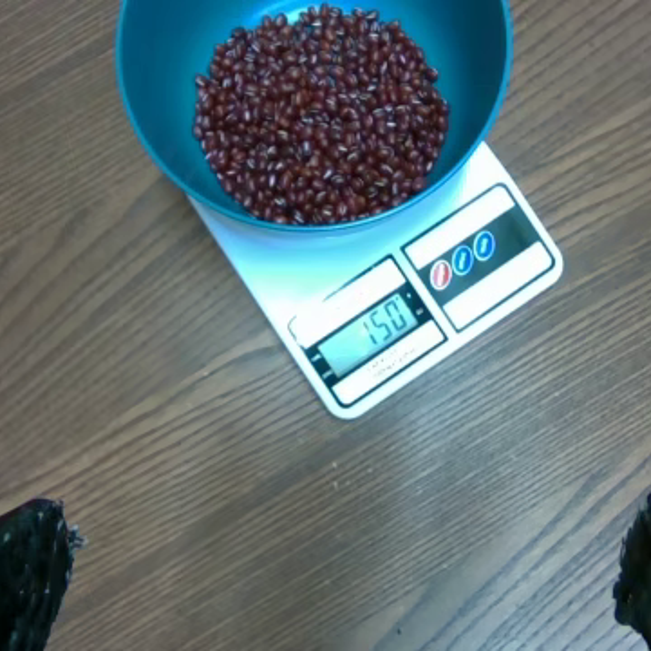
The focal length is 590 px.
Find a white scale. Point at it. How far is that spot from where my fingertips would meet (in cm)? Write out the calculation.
Where the fingertips would meet: at (351, 535), depth ≈ 9.5 cm
White scale: at (384, 292), depth ≈ 31.4 cm
Ahead = object depth - fingertip depth = 31.4 - 9.5 = 21.9 cm
Right of the fingertips ≈ 1.5 cm
Down from the fingertips ≈ -5.3 cm
Total distance = √(ahead² + right² + down²) = √(21.9² + 1.5² + (-5.3)²) = 22.6 cm
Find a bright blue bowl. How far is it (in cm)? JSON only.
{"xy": [170, 33], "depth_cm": 27.5}
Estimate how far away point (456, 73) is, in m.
0.29
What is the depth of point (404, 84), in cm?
29.9
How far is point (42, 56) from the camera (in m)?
0.36
